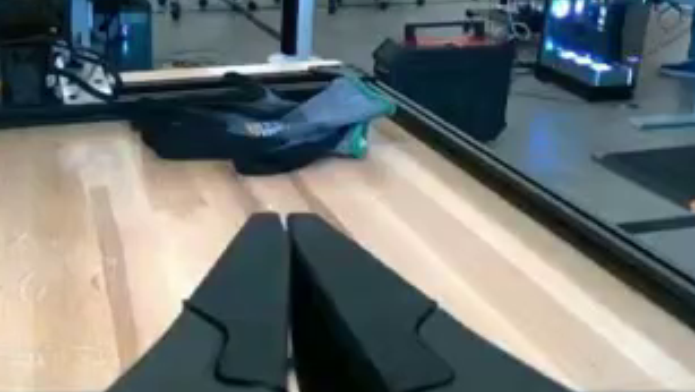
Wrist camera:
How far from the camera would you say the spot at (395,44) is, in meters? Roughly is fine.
Somewhere near 2.67 meters.

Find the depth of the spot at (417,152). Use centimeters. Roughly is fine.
Around 68 centimeters.

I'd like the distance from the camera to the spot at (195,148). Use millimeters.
The spot at (195,148) sits about 643 millimeters away.

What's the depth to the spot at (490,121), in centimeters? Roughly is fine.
I'd say 295 centimeters.

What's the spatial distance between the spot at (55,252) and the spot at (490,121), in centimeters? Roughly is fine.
~260 centimeters

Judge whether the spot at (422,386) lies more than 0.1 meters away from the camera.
No

